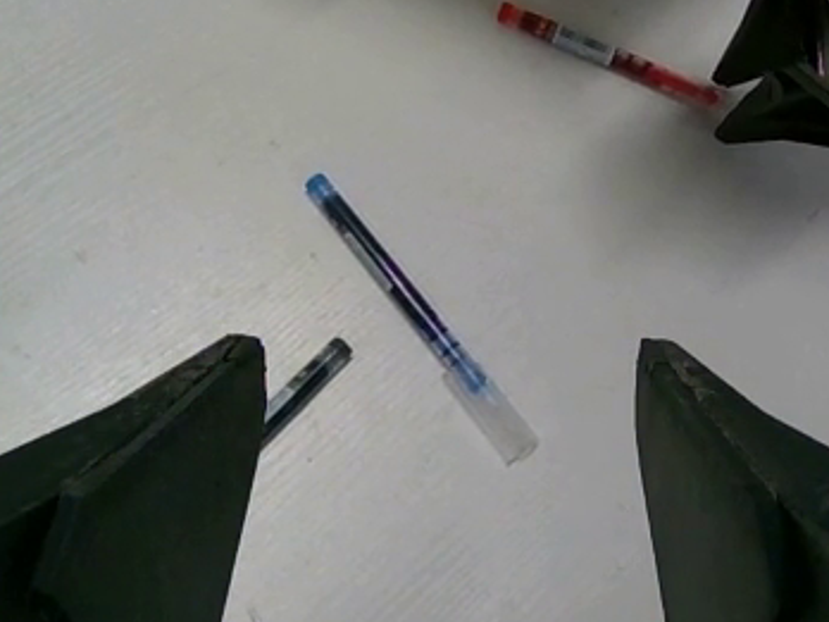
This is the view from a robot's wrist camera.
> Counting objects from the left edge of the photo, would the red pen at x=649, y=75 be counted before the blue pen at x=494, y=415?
no
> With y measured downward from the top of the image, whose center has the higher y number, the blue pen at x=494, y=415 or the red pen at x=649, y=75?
the blue pen
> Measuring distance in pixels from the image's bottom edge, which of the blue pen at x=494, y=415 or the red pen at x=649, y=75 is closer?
the blue pen
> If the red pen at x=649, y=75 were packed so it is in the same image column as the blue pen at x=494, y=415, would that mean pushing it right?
no
